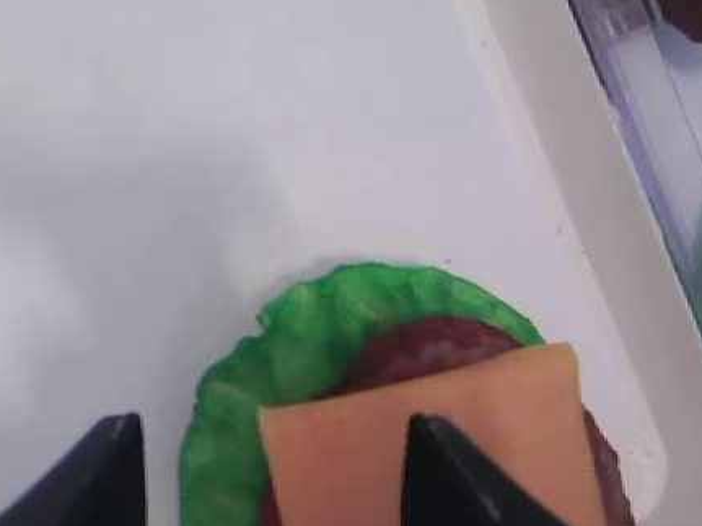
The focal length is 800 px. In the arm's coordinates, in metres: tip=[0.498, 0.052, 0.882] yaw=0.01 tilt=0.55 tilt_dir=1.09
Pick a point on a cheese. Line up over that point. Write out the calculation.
Cheese: at (336, 451)
Going straight down, the gripper lands at: (182, 409)
Gap right in the picture ≈ 0.025 m
Gap up in the picture ≈ -0.006 m
Picture right, in the arm's axes = (cos(yaw), sin(yaw)) = (cos(0.01), sin(0.01)) = (1.000, 0.010)
Picture up, in the arm's axes = (-sin(yaw), cos(yaw)) = (-0.010, 1.000)
Move = gap right × picture right + gap up × picture up = 0.025 × (1.000, 0.010) + (-0.006) × (-0.010, 1.000) = (0.025, -0.006) m
Target = tip + move = (0.498, 0.052) + (0.025, -0.006) = (0.523, 0.046) m
Distance to move = √(0.025² + (-0.006)²) = 0.026 m
Lined up before the move (within 0.02 m)? 0.026 ≥ 0.02, so no
